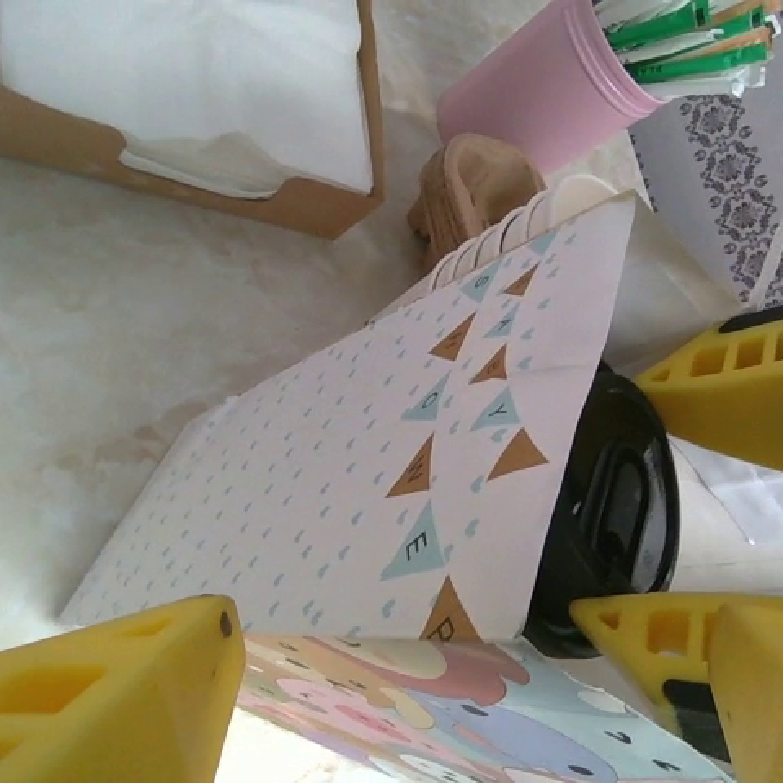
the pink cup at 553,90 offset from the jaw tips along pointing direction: 43.3 centimetres
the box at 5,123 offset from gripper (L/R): left: 20.8 centimetres
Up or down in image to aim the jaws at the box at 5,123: up
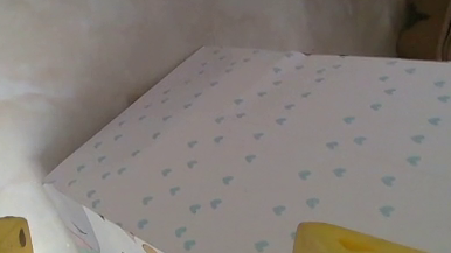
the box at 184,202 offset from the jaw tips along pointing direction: 4.7 centimetres
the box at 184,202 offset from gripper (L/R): right: 0.7 centimetres
